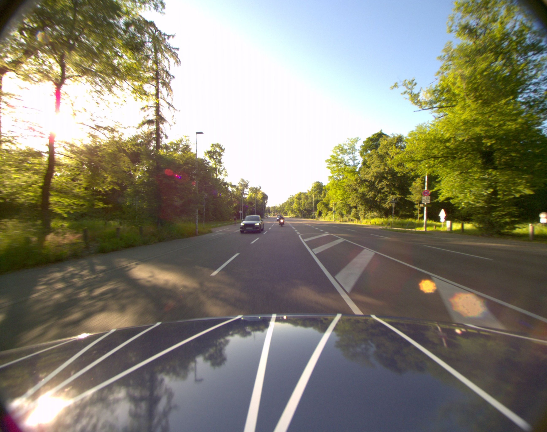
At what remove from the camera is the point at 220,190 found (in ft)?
143

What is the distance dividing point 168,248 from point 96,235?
3207mm

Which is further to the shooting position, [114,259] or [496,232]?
[496,232]

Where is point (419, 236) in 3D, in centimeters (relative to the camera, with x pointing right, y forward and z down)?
(1043, 1379, 133)

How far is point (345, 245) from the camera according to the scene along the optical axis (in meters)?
10.6

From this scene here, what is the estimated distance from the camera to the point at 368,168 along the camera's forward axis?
3912 centimetres

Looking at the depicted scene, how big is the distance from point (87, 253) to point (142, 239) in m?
3.18

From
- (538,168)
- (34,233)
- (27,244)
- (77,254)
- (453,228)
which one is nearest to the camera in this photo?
(27,244)

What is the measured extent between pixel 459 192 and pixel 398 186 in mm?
24139

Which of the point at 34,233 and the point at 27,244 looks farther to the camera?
the point at 34,233

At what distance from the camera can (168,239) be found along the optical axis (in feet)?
41.4

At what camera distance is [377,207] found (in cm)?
3555

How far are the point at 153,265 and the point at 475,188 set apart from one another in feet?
63.9

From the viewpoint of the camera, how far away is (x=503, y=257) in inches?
278

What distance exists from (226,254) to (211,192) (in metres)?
29.1

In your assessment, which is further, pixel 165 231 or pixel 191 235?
pixel 191 235

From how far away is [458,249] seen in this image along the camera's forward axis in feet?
29.4

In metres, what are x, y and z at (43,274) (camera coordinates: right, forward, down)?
(-6.74, 5.61, 1.65)

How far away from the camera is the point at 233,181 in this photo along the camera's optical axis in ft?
244

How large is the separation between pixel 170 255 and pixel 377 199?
37.5 m

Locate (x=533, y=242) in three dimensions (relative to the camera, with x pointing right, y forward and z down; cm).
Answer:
(1474, 1093, 137)

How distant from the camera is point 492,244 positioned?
10.1 m

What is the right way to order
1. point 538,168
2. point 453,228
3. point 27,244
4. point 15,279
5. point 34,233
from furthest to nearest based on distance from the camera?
point 453,228 → point 538,168 → point 34,233 → point 27,244 → point 15,279
